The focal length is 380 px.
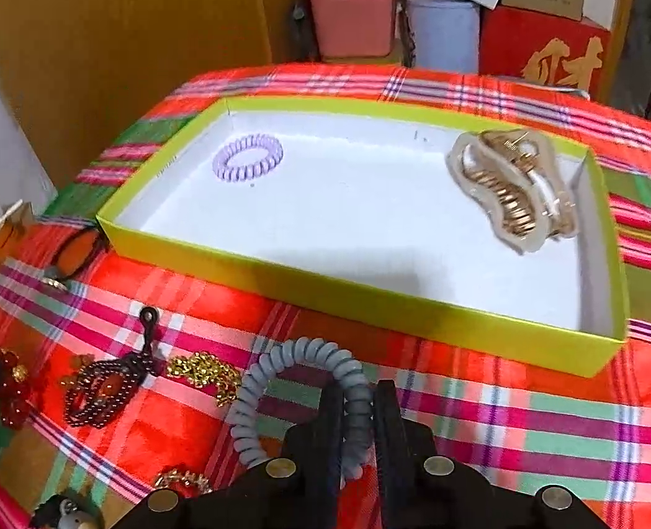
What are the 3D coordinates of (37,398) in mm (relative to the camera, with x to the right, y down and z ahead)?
(-169, 72, 164)

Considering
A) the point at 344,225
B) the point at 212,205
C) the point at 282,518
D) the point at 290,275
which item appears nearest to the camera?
the point at 282,518

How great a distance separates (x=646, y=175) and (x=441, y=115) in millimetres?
185

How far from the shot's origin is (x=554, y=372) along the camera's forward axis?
0.140m

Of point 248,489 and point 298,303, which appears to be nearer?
point 248,489

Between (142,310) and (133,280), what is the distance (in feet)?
0.102

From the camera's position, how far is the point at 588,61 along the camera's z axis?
808 millimetres

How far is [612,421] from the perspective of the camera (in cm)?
11.9

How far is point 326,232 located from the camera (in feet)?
0.696

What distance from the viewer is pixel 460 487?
61 millimetres

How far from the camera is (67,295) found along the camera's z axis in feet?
0.695

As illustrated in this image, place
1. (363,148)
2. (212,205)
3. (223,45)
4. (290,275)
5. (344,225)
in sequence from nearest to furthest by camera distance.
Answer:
(290,275), (344,225), (212,205), (363,148), (223,45)

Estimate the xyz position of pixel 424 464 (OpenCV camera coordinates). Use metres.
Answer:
(0.020, 0.041, 0.069)

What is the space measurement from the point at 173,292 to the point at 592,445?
0.721ft

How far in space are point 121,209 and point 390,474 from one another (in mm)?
223

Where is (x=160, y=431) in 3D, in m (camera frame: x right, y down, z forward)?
(-0.076, 0.073, 0.148)

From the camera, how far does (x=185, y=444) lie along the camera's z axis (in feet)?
0.472

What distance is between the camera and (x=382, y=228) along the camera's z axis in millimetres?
209

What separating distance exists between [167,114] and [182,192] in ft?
0.580

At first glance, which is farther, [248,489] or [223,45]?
[223,45]

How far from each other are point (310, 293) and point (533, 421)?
4.33 inches

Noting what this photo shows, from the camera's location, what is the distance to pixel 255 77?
397 millimetres

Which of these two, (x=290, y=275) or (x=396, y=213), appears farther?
(x=396, y=213)
